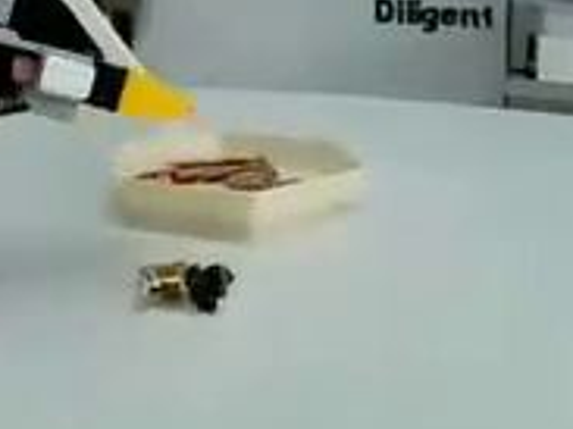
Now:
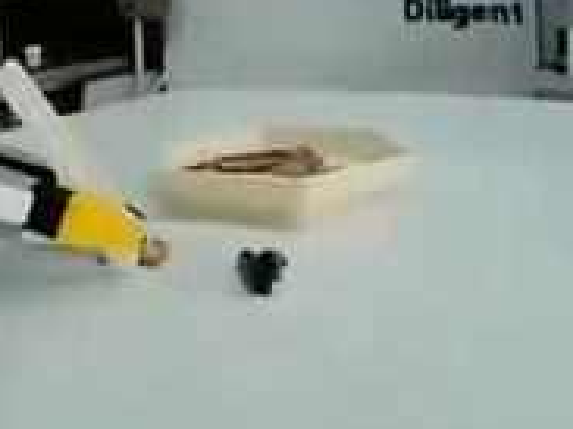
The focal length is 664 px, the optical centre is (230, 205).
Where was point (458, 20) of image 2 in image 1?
[428, 23]
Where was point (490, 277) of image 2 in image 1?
[437, 298]
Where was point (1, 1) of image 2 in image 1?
out of view
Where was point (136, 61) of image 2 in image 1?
hidden
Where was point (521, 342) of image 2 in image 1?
[462, 369]
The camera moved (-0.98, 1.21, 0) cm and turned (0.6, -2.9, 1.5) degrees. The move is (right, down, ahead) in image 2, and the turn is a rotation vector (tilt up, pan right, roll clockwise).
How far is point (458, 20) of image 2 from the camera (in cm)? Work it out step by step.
Match in image 1: (428, 23)
Lens distortion: too large to triangulate
Depth ≈ 251.6 cm
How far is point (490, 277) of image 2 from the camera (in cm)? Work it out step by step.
Match in image 1: (437, 298)
Lens distortion: too large to triangulate
Depth ≈ 34.6 cm
